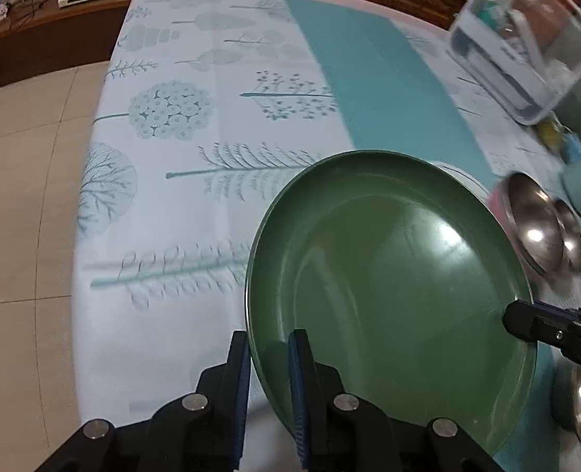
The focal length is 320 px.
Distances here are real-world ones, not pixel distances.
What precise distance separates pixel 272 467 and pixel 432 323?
0.438ft

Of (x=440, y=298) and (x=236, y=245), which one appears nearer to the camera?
(x=440, y=298)

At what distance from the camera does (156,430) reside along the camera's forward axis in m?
0.058

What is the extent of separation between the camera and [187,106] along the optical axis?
0.903 feet

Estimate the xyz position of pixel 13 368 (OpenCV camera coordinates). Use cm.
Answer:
(-84.9, 39.6, 65.6)

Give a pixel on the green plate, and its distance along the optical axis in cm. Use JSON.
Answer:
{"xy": [391, 292], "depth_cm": 14.5}

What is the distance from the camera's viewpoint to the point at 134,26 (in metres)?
0.322

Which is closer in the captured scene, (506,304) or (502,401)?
(502,401)

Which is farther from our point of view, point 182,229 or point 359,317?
point 182,229

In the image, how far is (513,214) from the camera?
0.881 ft

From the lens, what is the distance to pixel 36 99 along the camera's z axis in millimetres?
1074

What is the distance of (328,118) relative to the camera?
314 mm

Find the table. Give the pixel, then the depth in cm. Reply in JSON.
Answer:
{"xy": [172, 62], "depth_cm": 30.0}

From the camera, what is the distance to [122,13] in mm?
1055

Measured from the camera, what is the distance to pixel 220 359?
0.192 meters

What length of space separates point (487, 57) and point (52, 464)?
2.308 feet

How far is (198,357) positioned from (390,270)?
12.8cm

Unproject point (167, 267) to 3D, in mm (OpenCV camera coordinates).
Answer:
(-84, 21, 208)

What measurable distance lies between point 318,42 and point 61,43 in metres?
1.437
